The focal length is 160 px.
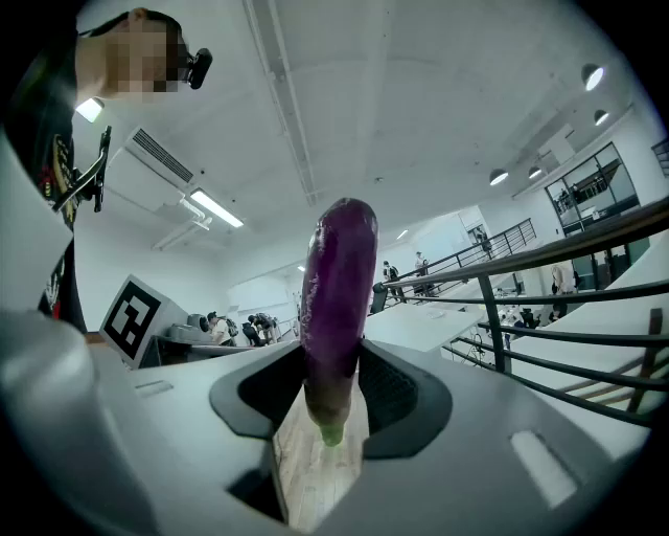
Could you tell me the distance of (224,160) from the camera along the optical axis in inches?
81.13

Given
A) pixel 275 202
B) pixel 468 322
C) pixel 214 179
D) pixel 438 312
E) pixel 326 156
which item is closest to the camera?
pixel 468 322

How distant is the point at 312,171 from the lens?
310.8cm

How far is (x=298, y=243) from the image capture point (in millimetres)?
4350

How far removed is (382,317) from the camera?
1.713 metres

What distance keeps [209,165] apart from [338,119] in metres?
2.354

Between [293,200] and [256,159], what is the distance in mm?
1593

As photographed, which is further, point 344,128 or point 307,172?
point 307,172

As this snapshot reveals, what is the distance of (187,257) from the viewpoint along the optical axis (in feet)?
10.174

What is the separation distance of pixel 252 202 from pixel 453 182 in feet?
20.399

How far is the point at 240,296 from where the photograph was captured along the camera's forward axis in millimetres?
4735

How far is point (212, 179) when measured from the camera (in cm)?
227.4

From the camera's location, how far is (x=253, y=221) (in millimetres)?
4067

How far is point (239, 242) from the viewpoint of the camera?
431.5 centimetres

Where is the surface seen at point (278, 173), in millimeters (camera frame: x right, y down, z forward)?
(-1139, -1919, 2881)

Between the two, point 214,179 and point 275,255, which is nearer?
point 214,179

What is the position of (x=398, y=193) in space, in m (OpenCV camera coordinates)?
(1.960, -2.211, 4.319)

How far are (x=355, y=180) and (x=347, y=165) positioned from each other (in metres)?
0.706

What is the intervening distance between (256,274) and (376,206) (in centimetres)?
399.3

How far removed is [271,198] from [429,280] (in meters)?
3.682

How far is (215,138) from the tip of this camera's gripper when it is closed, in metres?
3.053

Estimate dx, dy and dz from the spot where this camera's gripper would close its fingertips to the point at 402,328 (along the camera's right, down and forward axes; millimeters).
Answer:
(562, 443, 1054)

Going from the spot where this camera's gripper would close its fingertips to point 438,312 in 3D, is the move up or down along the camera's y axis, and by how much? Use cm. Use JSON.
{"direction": "down", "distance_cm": 32.7}

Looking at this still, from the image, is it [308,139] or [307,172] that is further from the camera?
[307,172]

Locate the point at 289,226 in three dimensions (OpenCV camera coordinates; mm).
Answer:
(-1286, -1140, 4359)

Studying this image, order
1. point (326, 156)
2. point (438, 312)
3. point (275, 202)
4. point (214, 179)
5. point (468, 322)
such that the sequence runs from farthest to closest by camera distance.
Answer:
point (275, 202), point (326, 156), point (214, 179), point (438, 312), point (468, 322)

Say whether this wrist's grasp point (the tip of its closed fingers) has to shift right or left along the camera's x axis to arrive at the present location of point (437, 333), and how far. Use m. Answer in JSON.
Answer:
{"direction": "right", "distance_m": 0.637}
